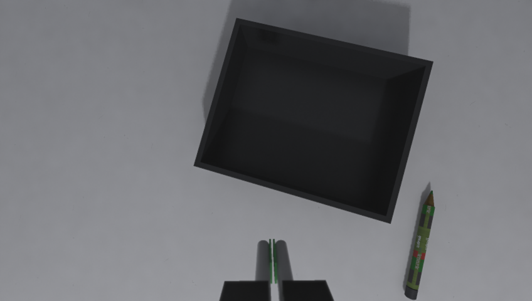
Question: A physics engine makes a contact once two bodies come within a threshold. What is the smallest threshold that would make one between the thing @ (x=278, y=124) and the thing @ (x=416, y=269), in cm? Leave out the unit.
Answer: 4.4

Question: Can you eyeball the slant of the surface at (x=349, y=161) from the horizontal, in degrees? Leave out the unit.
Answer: 0

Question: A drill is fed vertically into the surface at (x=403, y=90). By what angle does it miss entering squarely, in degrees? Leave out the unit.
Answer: 90

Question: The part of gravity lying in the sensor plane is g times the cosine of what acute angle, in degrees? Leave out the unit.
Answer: 84

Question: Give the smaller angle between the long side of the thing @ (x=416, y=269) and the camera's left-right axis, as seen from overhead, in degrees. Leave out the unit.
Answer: 77

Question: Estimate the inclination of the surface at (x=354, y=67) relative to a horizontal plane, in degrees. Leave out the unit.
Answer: 90

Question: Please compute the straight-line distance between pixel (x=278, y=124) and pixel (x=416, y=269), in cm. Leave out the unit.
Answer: 19.7

